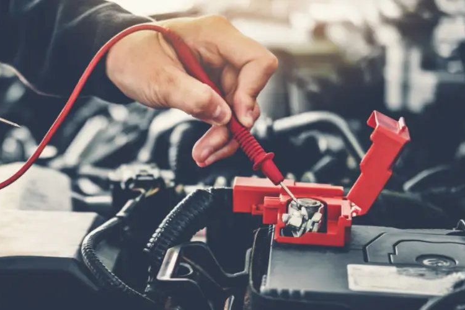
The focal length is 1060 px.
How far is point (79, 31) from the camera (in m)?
0.930
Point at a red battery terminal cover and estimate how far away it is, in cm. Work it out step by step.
Location: (328, 194)
Edges: (234, 210), (409, 139)
Size in pixels = sqrt((409 - 234)^2 + (210 - 139)^2) = 189 px
Real size: about 13.1 cm
Distance from the camera = focal length * real size / size in pixels = 1060 * 13.1 / 189 = 73.5 cm
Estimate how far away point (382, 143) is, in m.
0.716
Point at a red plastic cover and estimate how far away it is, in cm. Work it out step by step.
Location: (377, 160)
Edges: (357, 214), (394, 119)
Size in pixels = sqrt((394 - 357)^2 + (214 - 119)^2) = 102 px
Real size: about 7.0 cm
Distance from the camera = focal length * real size / size in pixels = 1060 * 7.0 / 102 = 72.7 cm
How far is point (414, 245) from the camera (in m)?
0.700
